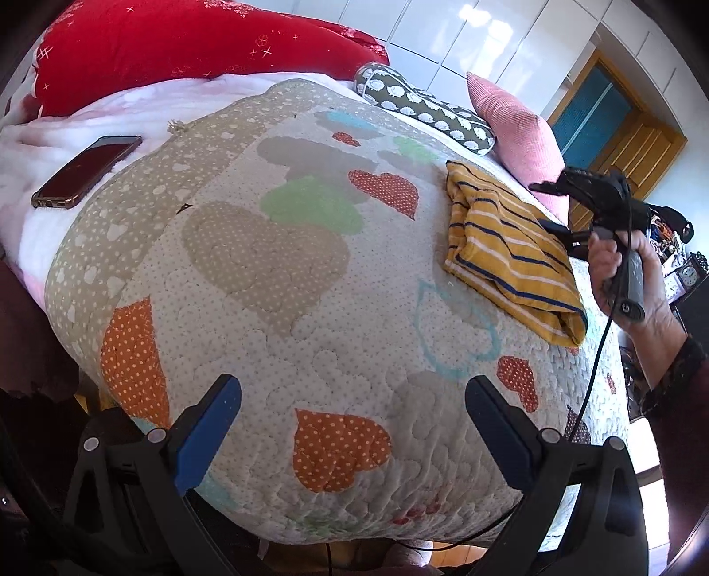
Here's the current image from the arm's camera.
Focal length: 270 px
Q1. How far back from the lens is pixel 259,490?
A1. 12.6 cm

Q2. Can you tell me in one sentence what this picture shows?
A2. A hand holds a dark gripper device over a bed with a heart-patterned cover, where a folded yellow striped cloth, a phone and some pillows are lying.

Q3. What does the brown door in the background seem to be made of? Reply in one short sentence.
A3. It seems to be made of wood.

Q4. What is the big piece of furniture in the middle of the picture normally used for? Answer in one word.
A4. Sleeping

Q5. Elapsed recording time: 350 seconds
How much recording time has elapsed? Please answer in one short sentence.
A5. The elapsed recording time is 350 seconds.

